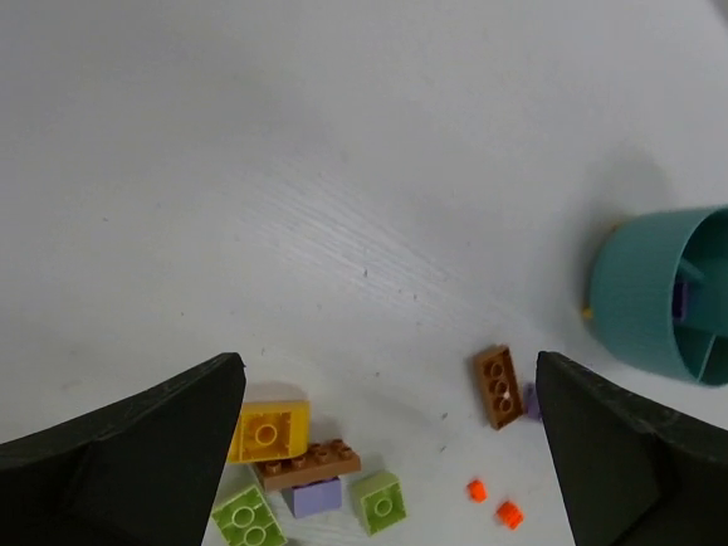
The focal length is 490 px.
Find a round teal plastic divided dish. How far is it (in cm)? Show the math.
Position in the image: (685, 283)
Endpoints: (683, 210), (683, 379)
Apparent span = 379 - 210 = 169 px
Real span: about 13.4 cm
Distance from the camera = focal length * real span / apparent span = 490 * 13.4 / 169 = 38.9 cm
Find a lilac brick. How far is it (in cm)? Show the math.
Position in the image: (317, 497)
Endpoints: (289, 504), (341, 493)
Apparent span = sqrt((341 - 289)^2 + (504 - 493)^2) = 53 px
Real span: about 3.4 cm
Distance from the camera = focal length * real span / apparent span = 490 * 3.4 / 53 = 31.4 cm
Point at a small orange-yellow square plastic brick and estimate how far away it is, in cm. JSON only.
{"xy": [475, 487], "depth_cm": 40.5}
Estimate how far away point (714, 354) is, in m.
0.436
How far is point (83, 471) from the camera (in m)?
0.078
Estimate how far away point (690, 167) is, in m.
0.507
